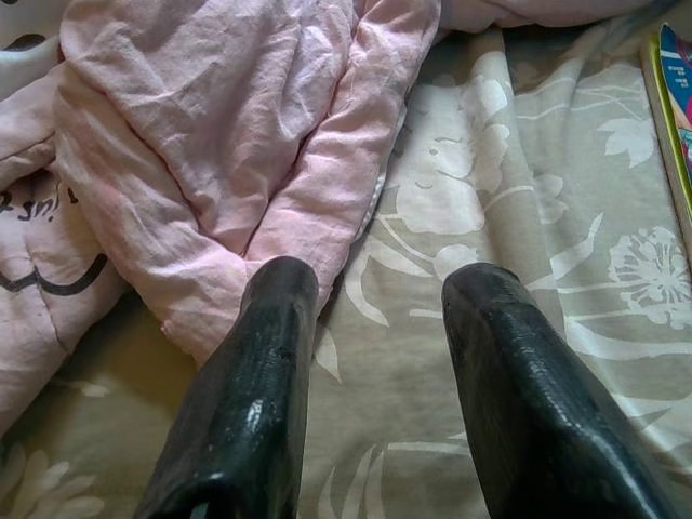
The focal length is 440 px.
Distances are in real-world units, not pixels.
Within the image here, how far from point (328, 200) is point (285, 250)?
0.121ft

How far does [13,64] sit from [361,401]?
248 millimetres

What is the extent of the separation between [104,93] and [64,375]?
5.25 inches

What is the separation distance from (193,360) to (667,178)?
29.5 cm

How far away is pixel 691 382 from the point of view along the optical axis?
0.217 m

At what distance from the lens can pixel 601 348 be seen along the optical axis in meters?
0.223

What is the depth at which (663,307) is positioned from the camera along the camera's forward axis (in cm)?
23.3

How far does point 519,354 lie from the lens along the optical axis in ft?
0.209

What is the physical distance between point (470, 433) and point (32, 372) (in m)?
0.195

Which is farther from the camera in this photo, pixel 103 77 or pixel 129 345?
pixel 129 345

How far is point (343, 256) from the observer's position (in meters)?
0.230

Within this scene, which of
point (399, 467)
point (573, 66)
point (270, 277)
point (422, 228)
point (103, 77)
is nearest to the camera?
point (270, 277)

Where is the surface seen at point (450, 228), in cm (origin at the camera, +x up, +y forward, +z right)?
(1.5, 24.5, 5.7)

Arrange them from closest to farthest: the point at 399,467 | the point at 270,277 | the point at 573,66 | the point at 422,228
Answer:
1. the point at 270,277
2. the point at 399,467
3. the point at 422,228
4. the point at 573,66

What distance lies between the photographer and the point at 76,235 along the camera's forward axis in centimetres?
19.7

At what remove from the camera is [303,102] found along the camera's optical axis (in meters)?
0.229

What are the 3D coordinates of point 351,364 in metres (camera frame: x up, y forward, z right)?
(-0.055, 0.219, 0.002)

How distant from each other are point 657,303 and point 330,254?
0.179m

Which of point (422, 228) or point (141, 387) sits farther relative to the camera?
point (422, 228)

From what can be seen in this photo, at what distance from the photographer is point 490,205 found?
251mm

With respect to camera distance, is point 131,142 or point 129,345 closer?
point 131,142

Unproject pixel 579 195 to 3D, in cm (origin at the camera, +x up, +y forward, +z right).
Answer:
(3.6, 26.3, 14.0)

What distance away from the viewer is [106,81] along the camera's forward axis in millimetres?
176
